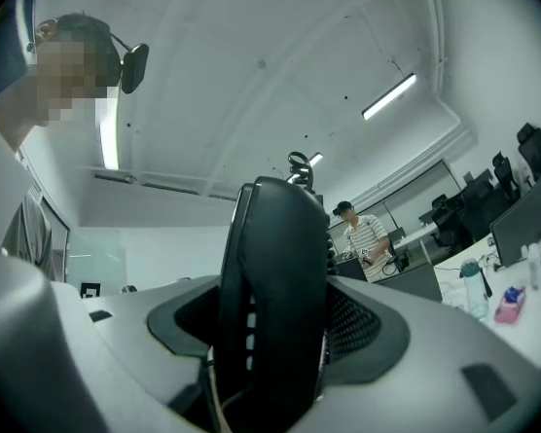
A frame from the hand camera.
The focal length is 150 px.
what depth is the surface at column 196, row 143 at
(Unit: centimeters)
223.2

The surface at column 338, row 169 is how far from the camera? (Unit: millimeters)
3559

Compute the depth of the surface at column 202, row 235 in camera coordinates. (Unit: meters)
2.823

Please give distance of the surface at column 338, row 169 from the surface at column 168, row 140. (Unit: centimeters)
384.3

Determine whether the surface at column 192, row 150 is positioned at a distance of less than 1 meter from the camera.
no

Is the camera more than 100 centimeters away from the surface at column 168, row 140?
yes

